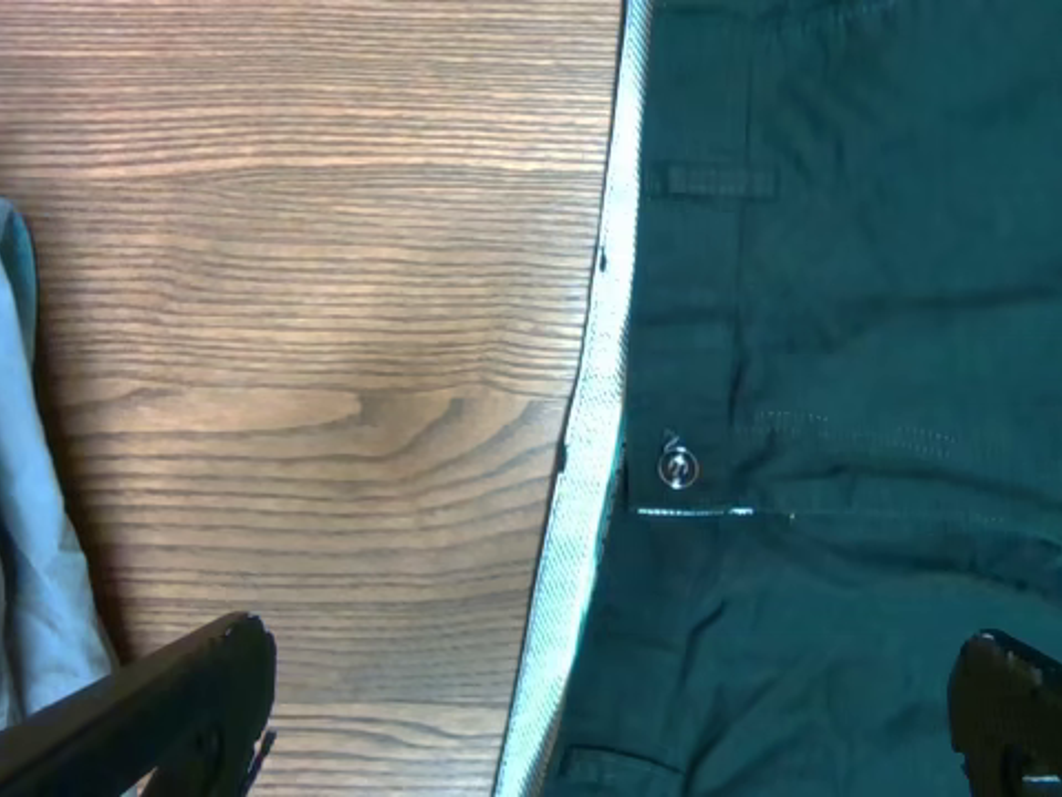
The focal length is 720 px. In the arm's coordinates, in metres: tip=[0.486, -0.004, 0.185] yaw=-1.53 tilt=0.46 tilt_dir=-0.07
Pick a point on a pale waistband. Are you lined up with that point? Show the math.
Pale waistband: pixel (582, 488)
Spot straight below the gripper: (587, 486)
Gap right in the picture ≈ -0.002 m
Gap up in the picture ≈ 0.000 m
Picture right, in the arm's axes = (cos(yaw), sin(yaw)) = (cos(-1.53), sin(-1.53)) = (0.041, -0.999)
Picture up, in the arm's axes = (-sin(yaw), cos(yaw)) = (0.999, 0.041)
Move = gap right × picture right + gap up × picture up = -0.002 × (0.041, -0.999) + 0.000 × (0.999, 0.041) = (0.000, 0.002) m
Target = tip + move = (0.486, -0.004) + (0.000, 0.002) = (0.486, -0.002) m
Distance to move = √(0.000² + 0.002²) = 0.002 m
Lined up (within 0.02 m)? 0.002 < 0.02, so yes
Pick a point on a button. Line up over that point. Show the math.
Button: pixel (678, 466)
Spot straight below the gripper: (587, 486)
Gap right in the picture ≈ 0.035 m
Gap up in the picture ≈ 0.009 m
Picture right, in the arm's axes = (cos(yaw), sin(yaw)) = (cos(-1.53), sin(-1.53)) = (0.041, -0.999)
Picture up, in the arm's axes = (-sin(yaw), cos(yaw)) = (0.999, 0.041)
Move = gap right × picture right + gap up × picture up = 0.035 × (0.041, -0.999) + 0.009 × (0.999, 0.041) = (0.010, -0.035) m
Target = tip + move = (0.486, -0.004) + (0.010, -0.035) = (0.496, -0.039) m
Distance to move = √(0.010² + (-0.035)²) = 0.036 m
Lined up already (within 0.02 m)? 0.036 ≥ 0.02, so no
